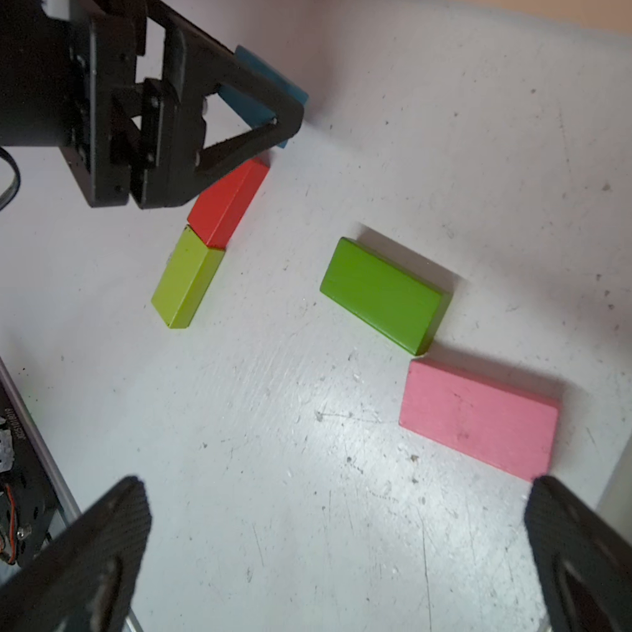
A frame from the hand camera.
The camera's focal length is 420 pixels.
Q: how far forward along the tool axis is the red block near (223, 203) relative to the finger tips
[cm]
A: Still 18.8 centimetres.
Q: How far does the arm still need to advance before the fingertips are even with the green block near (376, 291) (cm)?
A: It's 11.0 centimetres.
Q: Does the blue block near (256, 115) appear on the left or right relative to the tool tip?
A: I'd say left.
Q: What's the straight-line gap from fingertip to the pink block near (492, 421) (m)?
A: My estimate: 0.093 metres.
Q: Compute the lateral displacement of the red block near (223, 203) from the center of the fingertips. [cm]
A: 7.8 centimetres to the left, approximately.
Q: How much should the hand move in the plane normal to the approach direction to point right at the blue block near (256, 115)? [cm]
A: The gripper should go 4.7 centimetres to the left and 5.4 centimetres up.
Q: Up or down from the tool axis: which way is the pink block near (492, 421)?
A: It's down in the gripper's frame.
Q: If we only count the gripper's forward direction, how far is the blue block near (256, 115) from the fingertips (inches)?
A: Close to 6.3 inches.
